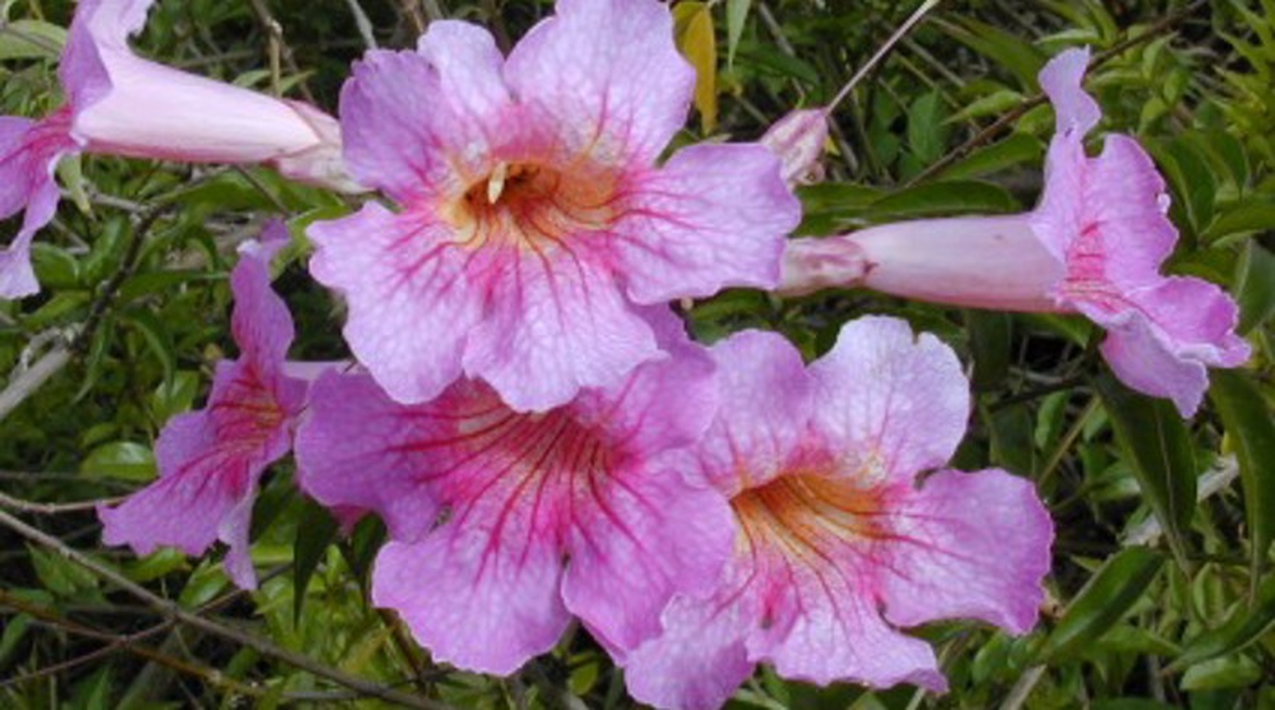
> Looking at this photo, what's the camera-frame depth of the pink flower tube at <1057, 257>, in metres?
0.447 metres.
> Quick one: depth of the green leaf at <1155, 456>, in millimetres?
498 millimetres.
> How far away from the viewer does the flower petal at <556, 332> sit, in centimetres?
42.8 centimetres.
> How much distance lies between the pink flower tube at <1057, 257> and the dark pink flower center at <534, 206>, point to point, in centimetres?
8.2 centimetres.
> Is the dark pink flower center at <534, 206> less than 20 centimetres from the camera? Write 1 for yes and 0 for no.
0
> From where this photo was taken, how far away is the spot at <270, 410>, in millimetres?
488 millimetres.
